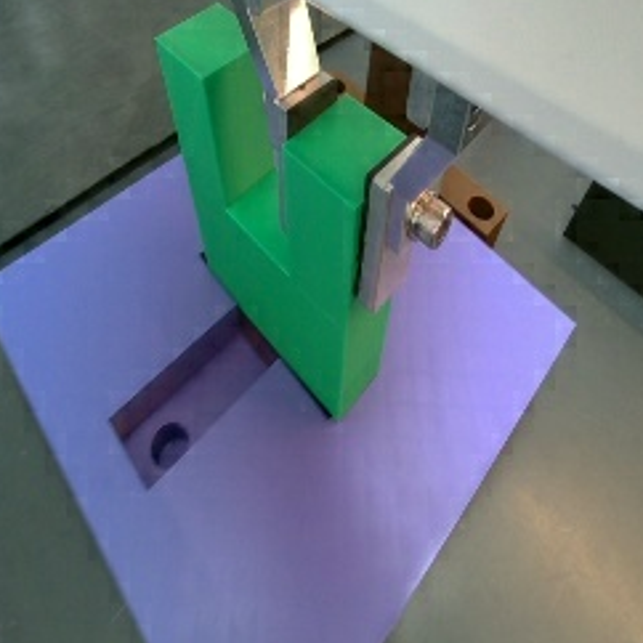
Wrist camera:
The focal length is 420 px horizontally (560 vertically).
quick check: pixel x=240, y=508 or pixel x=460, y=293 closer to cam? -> pixel x=240, y=508
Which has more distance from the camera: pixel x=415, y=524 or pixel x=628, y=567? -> pixel x=628, y=567
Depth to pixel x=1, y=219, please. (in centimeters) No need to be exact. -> 29 cm
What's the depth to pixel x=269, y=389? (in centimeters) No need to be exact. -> 20 cm
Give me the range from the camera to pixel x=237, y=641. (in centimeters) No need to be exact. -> 15 cm
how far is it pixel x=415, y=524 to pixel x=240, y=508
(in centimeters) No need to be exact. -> 7 cm
